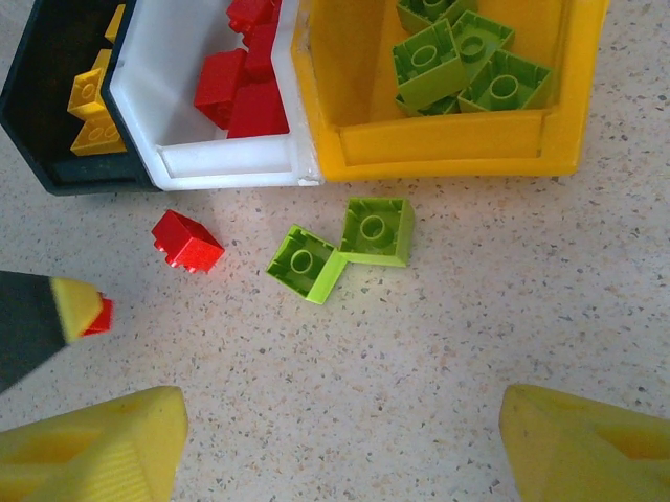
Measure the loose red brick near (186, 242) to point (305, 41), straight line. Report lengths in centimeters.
That's roughly 13.1 centimeters.
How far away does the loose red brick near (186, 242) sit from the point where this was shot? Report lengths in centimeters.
Depth: 24.4 centimeters.
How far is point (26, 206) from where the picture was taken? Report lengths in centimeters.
Around 38.1 centimeters.
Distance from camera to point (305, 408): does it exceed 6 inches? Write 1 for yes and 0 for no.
1
